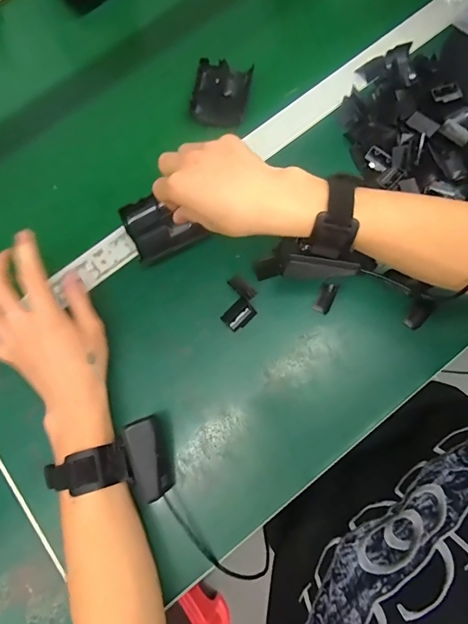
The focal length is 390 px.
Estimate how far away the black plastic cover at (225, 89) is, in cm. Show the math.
Edge pixels: (225, 59), (212, 127)
Real size ~ 8.3 cm
Size in the image = sqrt((225 - 212)**2 + (127 - 59)**2) = 69 px
Distance from the camera = focal length * real size / size in the image = 390 * 8.3 / 69 = 46.9 cm
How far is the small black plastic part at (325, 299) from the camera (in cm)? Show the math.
Edge pixels: (332, 283), (319, 313)
Real size ~ 3.4 cm
Size in the image = sqrt((332 - 319)**2 + (313 - 283)**2) = 33 px
Distance from the camera = focal length * real size / size in the image = 390 * 3.4 / 33 = 40.2 cm
